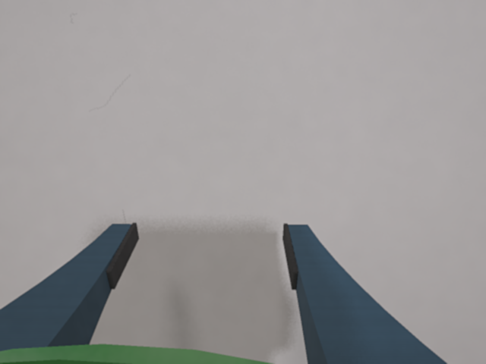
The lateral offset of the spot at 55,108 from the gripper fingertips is 0.058 m left.
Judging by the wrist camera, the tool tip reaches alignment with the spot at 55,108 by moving up.
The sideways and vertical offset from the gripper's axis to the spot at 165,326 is 0.028 m left and 0.077 m down.
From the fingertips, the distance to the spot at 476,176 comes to 0.109 m.
